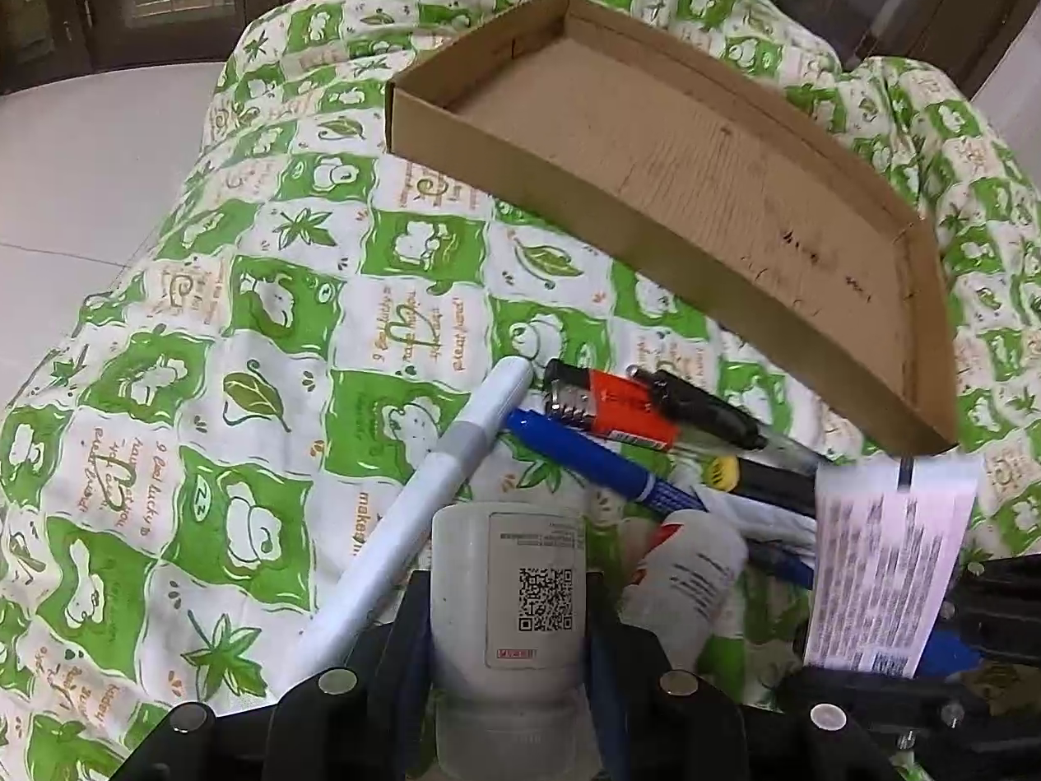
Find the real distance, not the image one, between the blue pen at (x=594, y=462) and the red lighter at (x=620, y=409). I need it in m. I'd say 0.023 metres.
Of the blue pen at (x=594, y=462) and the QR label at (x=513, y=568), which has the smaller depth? The QR label, it seems.
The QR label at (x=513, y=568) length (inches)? around 1.2 inches
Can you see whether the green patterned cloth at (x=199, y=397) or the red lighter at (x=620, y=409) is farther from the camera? My answer is the red lighter.
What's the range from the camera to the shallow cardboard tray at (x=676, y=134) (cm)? 24.3 centimetres, roughly.
